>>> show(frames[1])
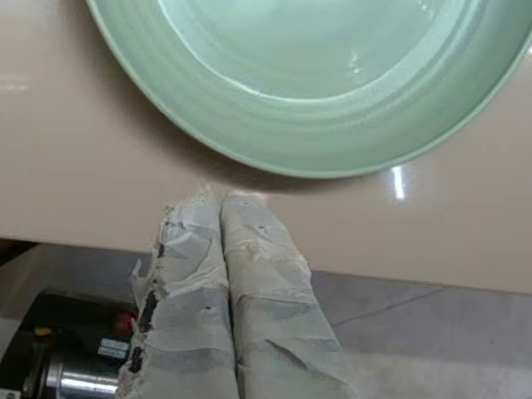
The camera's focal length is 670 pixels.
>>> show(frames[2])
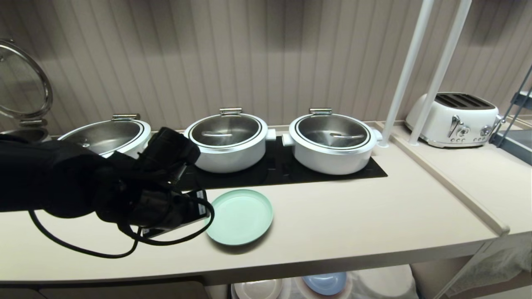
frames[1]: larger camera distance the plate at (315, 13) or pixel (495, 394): Pixel (495, 394).
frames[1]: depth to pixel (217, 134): 25.1 centimetres.
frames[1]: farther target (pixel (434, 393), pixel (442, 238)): Pixel (434, 393).
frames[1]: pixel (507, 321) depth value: 146.2 centimetres.
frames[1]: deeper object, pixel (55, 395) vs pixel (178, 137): Pixel (55, 395).
